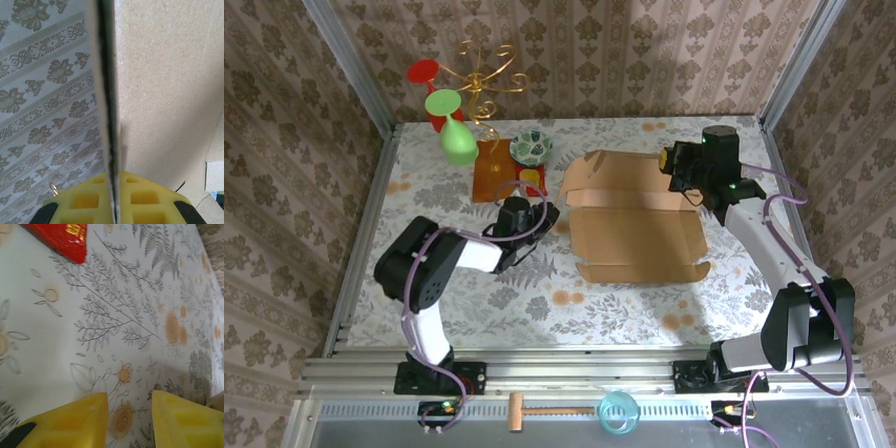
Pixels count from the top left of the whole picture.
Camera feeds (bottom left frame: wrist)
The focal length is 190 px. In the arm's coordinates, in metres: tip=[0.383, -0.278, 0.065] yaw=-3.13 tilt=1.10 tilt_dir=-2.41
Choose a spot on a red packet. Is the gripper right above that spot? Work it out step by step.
Red packet: at (57, 232)
Spot straight below the gripper: (71, 394)
Offset right in the image ≈ -0.023 m
Offset up in the image ≈ 0.095 m
Image right, in the arm's axes = (cos(yaw), sin(yaw)) = (cos(-3.13), sin(-3.13)) = (-1.000, -0.012)
Image up, in the arm's axes = (-sin(yaw), cos(yaw)) = (0.012, -1.000)
Move = offset right · image right + offset up · image up = -0.023 · (-1.000, -0.012) + 0.095 · (0.012, -1.000) = (0.024, -0.095) m
Goal = tip + move = (0.383, -0.278) + (0.024, -0.095) = (0.407, -0.373) m
Distance to move = √(0.024² + (-0.095)²) = 0.098 m
Lined up (within 0.02 m)? 0.098 ≥ 0.02, so no
